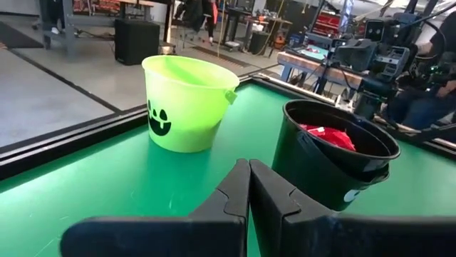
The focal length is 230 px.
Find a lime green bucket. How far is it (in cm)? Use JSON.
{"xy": [190, 86], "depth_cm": 28.7}
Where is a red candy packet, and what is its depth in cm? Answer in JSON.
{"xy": [333, 135], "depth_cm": 27.5}
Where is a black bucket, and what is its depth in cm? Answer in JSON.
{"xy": [330, 171], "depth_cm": 22.5}
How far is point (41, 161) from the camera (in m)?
0.271
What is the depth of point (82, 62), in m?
3.054
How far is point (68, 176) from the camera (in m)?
0.265
